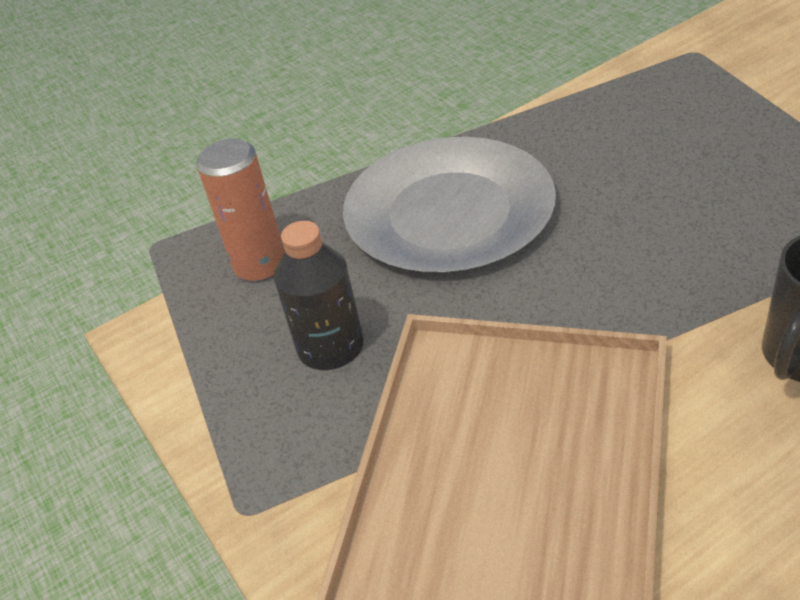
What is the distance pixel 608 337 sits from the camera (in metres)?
0.749

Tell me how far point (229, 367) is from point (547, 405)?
27.9 cm

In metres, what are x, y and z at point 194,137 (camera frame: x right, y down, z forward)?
(-0.502, -0.397, 2.226)

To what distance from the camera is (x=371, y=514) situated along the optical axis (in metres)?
0.672

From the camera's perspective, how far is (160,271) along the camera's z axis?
35.66 inches

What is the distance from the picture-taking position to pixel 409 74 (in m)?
2.305

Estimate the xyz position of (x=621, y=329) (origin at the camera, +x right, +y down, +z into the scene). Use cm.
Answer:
(18.8, 2.5, 77.3)

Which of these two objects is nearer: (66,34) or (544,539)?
(544,539)

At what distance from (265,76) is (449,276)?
66.58 inches

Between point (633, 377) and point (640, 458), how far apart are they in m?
0.078

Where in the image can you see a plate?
[449, 204]

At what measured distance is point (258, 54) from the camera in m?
2.479

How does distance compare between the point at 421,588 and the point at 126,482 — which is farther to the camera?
the point at 126,482

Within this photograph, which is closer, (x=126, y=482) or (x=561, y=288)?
(x=561, y=288)

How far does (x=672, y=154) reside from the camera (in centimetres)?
93.3

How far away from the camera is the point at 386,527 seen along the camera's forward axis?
663mm

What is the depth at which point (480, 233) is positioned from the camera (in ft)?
2.880

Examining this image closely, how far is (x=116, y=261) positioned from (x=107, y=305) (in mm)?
133
